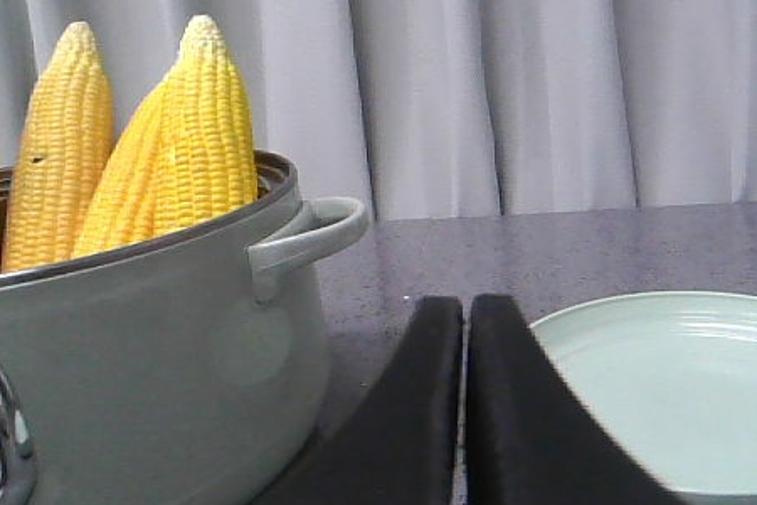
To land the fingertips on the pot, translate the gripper 12.0 cm to the left, 11.6 cm down and 14.6 cm forward.
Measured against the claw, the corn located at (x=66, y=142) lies left.
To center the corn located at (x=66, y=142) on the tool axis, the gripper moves 20.8 cm to the left and 8.5 cm down.
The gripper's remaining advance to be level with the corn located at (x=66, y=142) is 31.6 cm.
